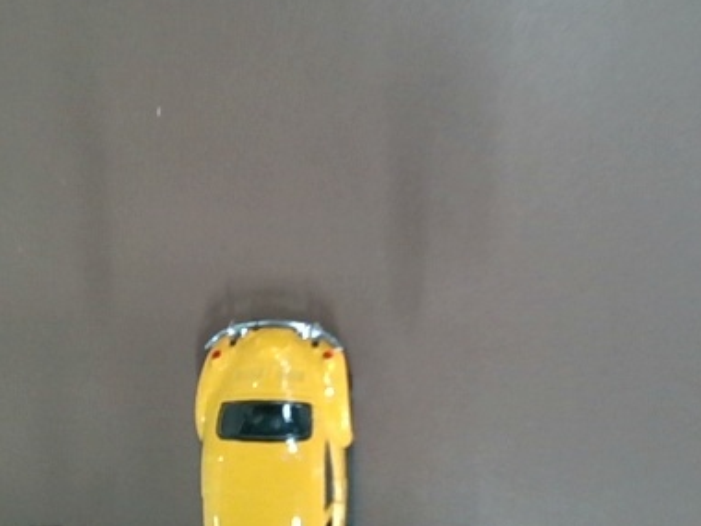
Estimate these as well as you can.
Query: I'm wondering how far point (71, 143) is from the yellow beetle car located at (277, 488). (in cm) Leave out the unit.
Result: 12.0
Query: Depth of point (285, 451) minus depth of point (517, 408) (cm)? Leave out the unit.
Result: -3.2
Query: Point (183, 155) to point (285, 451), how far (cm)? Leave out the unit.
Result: 9.3
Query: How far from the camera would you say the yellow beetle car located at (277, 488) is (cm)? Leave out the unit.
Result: 19.1
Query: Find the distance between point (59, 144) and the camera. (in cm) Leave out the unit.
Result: 21.6
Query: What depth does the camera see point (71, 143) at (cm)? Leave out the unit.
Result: 21.6
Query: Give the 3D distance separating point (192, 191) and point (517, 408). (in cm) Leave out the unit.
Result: 12.1
